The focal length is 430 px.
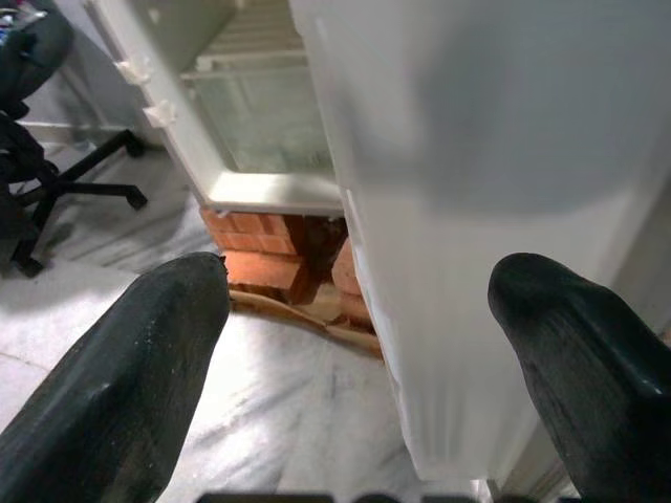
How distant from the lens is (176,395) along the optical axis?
7.3cm

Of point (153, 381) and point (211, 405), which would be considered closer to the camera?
point (153, 381)

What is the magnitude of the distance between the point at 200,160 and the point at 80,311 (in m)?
0.563

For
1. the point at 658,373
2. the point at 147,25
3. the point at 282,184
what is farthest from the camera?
the point at 282,184

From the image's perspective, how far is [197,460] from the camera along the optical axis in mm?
787

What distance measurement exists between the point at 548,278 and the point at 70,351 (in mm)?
85

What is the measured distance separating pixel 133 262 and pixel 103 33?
26.22 inches

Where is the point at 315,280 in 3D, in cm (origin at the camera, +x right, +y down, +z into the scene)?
(-4.9, 7.0, 97.4)

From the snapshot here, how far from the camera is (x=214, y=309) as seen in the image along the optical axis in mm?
94

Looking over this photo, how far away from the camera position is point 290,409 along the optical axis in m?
0.816

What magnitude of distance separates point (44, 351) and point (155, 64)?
2.462ft

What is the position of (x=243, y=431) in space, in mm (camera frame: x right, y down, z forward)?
(-176, 346, 806)

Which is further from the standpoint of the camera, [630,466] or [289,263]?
[289,263]

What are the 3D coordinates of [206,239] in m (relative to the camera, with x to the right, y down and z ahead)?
(-0.350, -0.028, 1.141)

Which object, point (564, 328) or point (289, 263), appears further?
point (289, 263)

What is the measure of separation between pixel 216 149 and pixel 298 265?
29.7 centimetres

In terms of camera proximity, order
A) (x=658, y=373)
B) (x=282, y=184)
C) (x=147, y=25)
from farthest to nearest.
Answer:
(x=282, y=184) > (x=147, y=25) > (x=658, y=373)

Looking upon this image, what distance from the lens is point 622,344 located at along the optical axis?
0.063 meters

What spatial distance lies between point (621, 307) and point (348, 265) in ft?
2.313

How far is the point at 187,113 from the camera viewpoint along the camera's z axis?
2.509 ft

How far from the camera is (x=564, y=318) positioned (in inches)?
2.86

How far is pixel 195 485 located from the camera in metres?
0.760

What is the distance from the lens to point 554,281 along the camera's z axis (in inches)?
3.19
